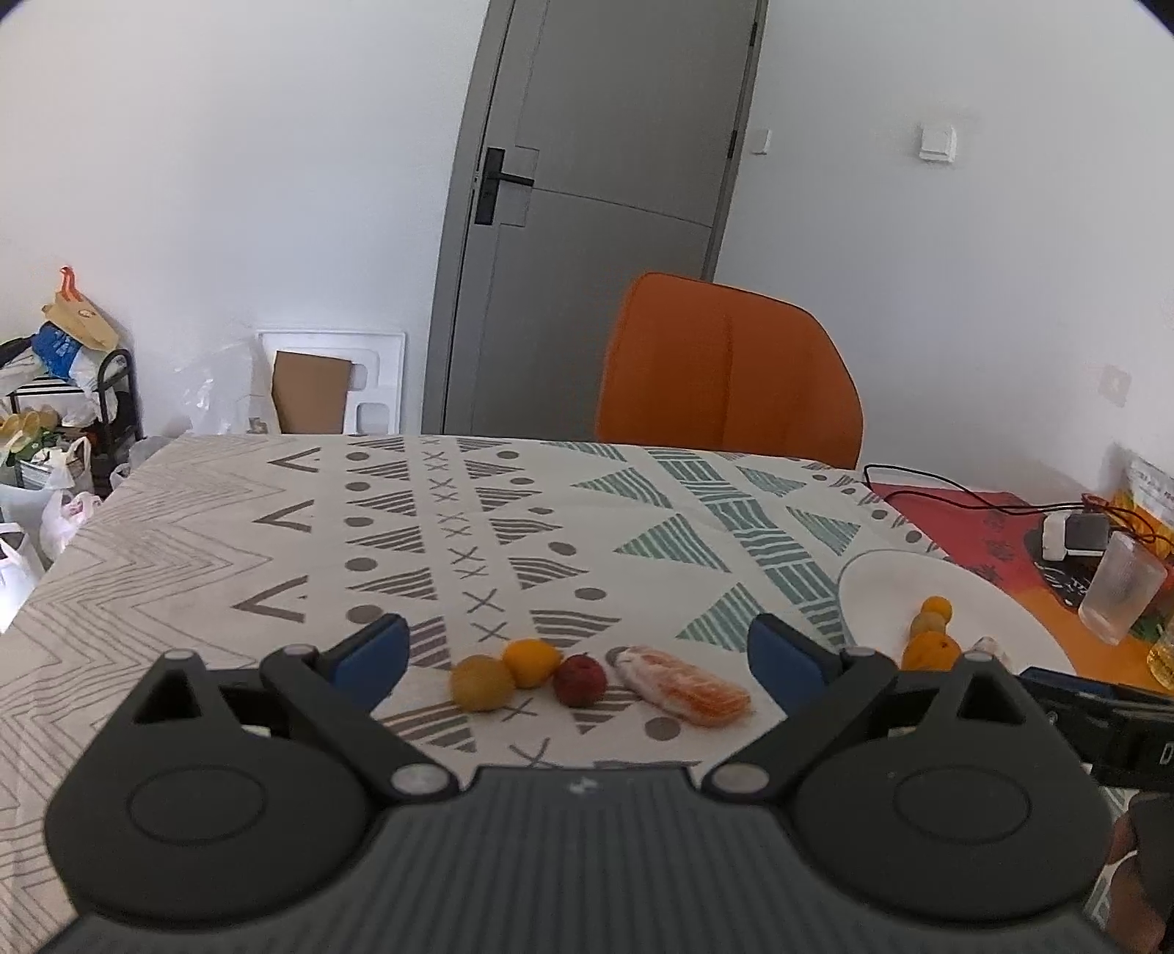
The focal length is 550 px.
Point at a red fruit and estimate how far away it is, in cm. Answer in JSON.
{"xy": [578, 679], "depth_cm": 23.4}
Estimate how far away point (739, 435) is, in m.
0.840
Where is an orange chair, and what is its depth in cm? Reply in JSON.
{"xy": [727, 375], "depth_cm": 81.9}
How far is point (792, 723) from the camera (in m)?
0.071
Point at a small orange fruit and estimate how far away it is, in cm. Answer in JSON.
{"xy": [533, 663], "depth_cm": 23.9}
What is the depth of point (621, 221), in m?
1.535
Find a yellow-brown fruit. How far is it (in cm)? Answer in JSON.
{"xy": [481, 683], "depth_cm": 22.0}
